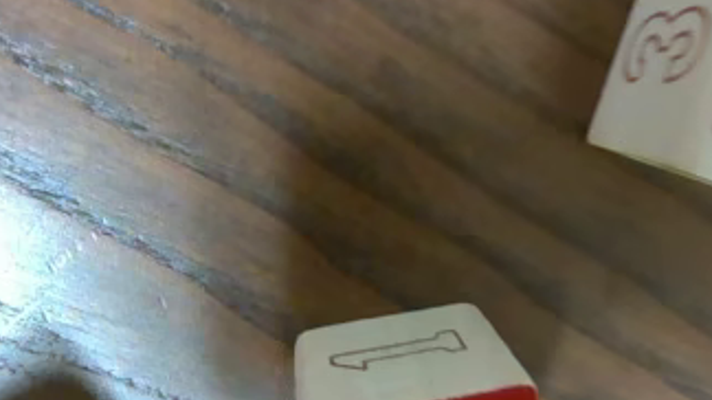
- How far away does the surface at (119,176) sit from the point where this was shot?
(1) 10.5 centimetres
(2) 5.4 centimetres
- 1
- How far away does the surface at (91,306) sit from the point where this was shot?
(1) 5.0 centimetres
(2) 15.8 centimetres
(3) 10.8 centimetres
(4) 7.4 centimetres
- 3
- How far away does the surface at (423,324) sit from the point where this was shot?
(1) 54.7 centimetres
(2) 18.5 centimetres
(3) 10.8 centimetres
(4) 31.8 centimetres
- 3
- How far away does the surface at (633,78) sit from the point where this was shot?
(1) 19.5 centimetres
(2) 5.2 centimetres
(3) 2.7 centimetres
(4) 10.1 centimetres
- 4
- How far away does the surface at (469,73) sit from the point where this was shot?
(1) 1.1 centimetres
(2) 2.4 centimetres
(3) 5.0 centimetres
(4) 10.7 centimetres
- 4
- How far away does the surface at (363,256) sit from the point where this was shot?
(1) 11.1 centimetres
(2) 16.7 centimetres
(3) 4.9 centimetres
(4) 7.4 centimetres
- 1
